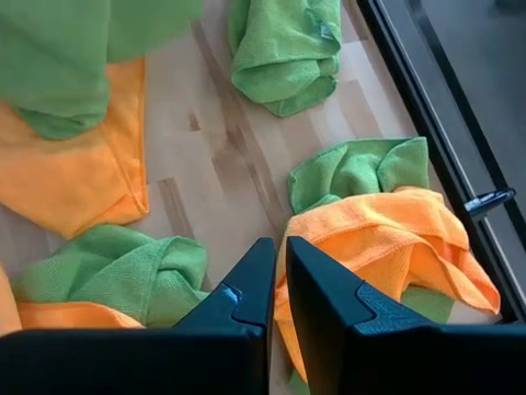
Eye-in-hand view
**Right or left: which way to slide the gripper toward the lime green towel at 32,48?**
left

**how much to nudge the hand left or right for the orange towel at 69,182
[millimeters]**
left: 179 mm

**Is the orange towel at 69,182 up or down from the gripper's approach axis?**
down

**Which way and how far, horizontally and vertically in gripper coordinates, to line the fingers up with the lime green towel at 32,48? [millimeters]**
left: 178 mm, then up: 66 mm

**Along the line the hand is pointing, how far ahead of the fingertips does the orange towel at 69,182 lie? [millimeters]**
211 mm

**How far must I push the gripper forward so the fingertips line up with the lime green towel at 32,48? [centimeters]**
19.2 cm

